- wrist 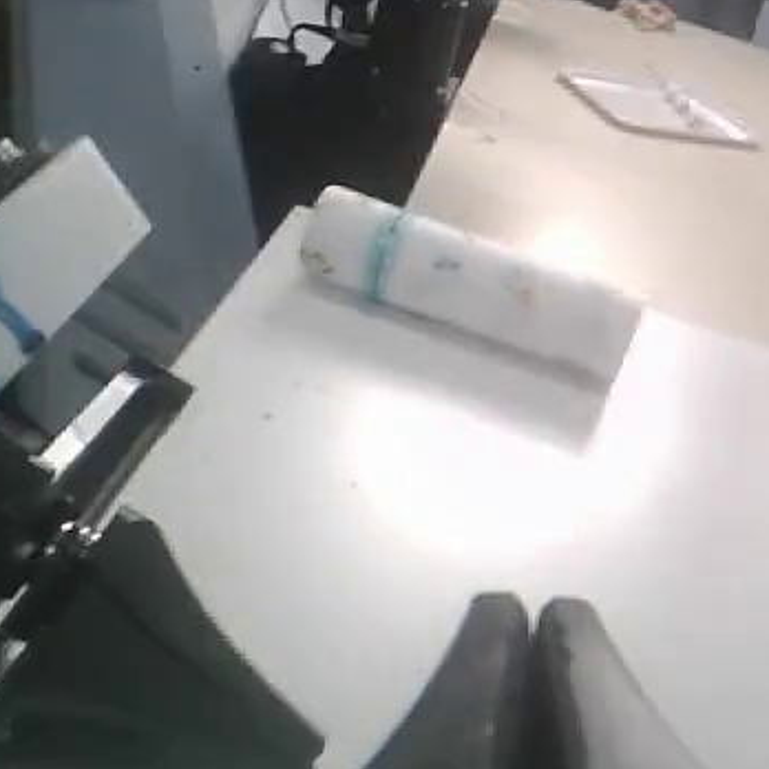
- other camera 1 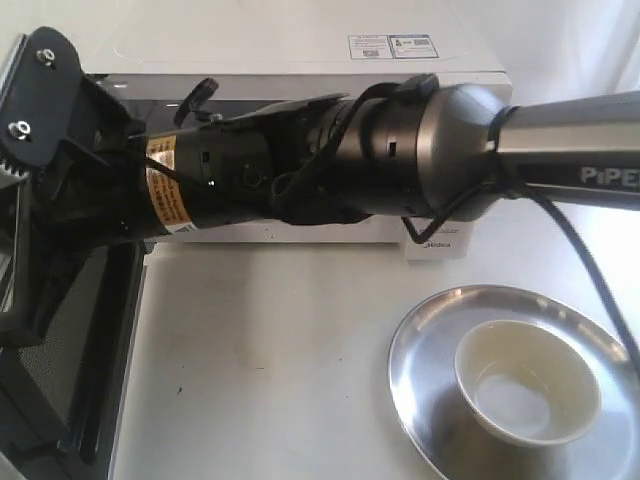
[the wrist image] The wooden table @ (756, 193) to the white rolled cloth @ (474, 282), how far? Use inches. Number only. 26.6
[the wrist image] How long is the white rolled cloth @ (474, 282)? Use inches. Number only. 9.4
